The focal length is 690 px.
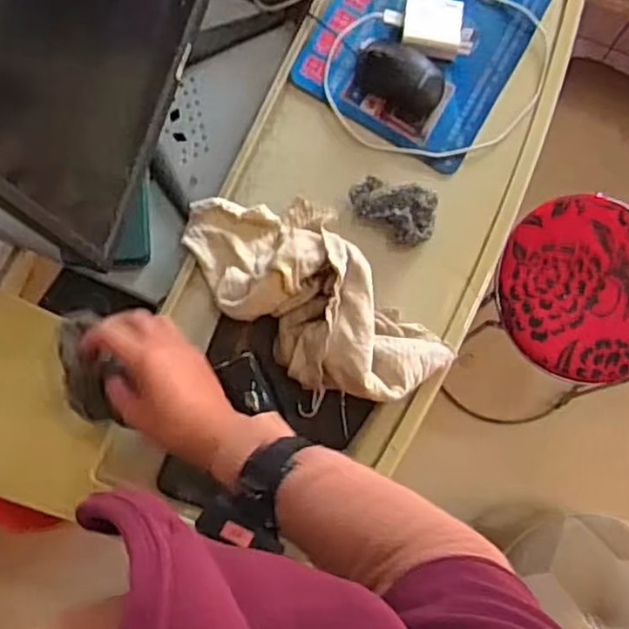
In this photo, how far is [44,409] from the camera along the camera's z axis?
2.252 feet

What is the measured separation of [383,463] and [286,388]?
0.128 metres

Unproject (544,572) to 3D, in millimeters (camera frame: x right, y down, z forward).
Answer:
(356, 399, 1001)

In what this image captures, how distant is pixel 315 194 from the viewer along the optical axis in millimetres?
753

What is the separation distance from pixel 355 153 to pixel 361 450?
31.5 centimetres

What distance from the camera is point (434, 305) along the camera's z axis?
0.755m

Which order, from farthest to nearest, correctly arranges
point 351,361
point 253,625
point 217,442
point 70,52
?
1. point 70,52
2. point 351,361
3. point 217,442
4. point 253,625

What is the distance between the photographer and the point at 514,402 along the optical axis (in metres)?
1.358

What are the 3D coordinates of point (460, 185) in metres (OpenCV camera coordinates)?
(0.161, -0.137, 0.766)

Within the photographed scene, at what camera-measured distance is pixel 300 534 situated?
0.488 metres

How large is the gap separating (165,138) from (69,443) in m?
0.337

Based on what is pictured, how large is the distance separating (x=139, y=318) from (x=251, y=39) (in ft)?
1.230

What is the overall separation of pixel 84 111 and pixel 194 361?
0.390 m

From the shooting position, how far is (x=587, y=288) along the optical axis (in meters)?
0.978

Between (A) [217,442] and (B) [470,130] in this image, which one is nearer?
(A) [217,442]

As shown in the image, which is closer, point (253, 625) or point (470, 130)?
point (253, 625)

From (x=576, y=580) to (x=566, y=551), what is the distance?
0.047m

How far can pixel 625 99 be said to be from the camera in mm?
1392

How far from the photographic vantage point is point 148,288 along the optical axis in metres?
0.760

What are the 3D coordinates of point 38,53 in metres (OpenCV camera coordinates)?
(-0.302, -0.284, 0.851)

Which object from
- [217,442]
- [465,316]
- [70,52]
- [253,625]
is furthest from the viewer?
[70,52]

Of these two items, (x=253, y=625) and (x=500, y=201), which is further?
(x=500, y=201)

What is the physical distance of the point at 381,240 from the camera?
2.462 feet
